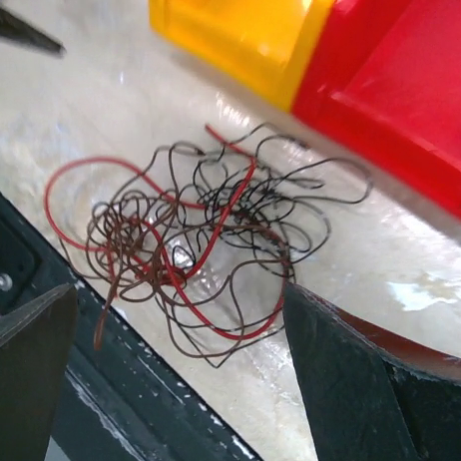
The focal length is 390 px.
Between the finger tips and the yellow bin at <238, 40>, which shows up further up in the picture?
the yellow bin at <238, 40>
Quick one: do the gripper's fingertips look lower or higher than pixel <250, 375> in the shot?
higher
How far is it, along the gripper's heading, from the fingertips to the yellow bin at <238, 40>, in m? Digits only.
0.16
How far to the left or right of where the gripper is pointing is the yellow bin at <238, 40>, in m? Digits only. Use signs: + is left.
-0.04
